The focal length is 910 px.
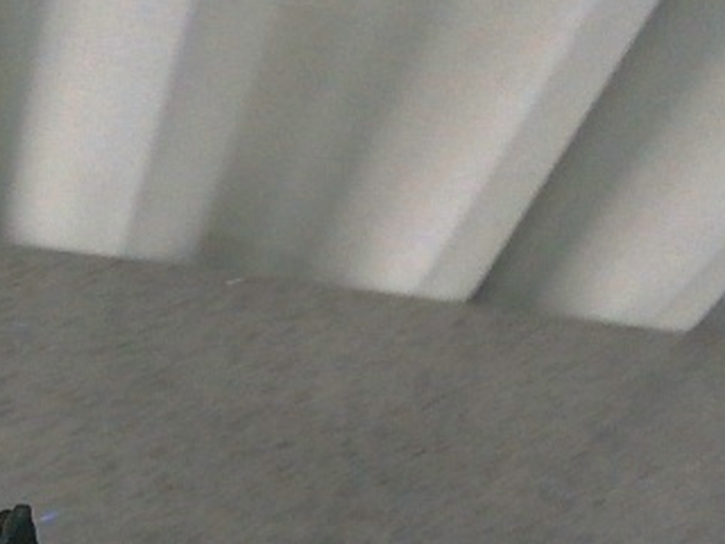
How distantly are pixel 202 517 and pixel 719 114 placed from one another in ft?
1.039

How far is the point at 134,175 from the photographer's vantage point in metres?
0.375

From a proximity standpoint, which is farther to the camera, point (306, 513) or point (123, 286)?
point (123, 286)

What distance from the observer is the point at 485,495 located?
15.15 inches

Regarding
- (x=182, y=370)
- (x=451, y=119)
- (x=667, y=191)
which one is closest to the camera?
(x=182, y=370)

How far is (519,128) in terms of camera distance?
40.9 cm

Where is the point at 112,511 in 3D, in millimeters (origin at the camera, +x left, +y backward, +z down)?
(87, -303, 83)

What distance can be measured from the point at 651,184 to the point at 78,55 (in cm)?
29.9

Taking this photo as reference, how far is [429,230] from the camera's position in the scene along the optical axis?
44.6 cm

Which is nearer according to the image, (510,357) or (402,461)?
(402,461)

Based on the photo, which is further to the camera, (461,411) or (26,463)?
(461,411)

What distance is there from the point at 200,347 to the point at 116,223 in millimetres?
66

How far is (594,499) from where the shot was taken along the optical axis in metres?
0.412

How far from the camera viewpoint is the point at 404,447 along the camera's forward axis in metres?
0.385

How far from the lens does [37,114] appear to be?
36.2 cm

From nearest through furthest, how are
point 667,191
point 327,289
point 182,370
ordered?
point 182,370
point 327,289
point 667,191

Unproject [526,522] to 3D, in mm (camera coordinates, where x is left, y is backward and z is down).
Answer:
(-70, -383, 107)

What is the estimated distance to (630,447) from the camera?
45.3 centimetres

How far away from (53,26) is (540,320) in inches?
11.83

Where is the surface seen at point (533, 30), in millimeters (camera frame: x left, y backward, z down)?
(-70, -386, -98)

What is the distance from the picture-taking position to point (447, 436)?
404mm

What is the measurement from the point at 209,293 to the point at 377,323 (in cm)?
8.6

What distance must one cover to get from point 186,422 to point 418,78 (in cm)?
18.4
